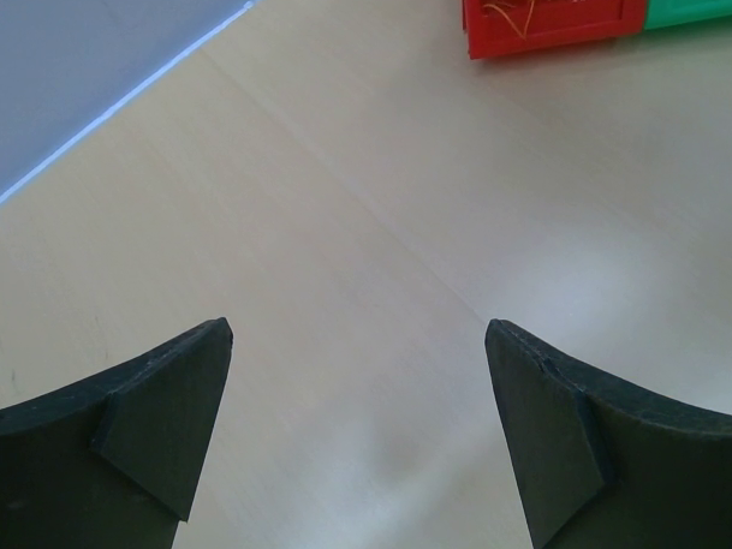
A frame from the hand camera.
Query: Can you see whether the spot at pixel (725, 145) or the spot at pixel (195, 369) is farther from the camera? Tell me briefly.
Result: the spot at pixel (725, 145)
Query: What is the Euclidean distance between the spot at pixel (725, 145) and the spot at pixel (347, 207), in cm? Round it. Tell me briefly.
Result: That's roughly 26 centimeters.
Query: Depth-wise, which is further back, the spot at pixel (65, 449) or the spot at pixel (421, 54)? Tell me briefly.
Result: The spot at pixel (421, 54), by depth.
Query: Give the depth of the spot at pixel (298, 365) relative to the camera. (Unit: cm) Round it. Tell me briefly.
Result: Close to 32 centimeters.
Query: For this image, is the spot at pixel (393, 263) less than 10 centimeters away from the camera?
Result: No
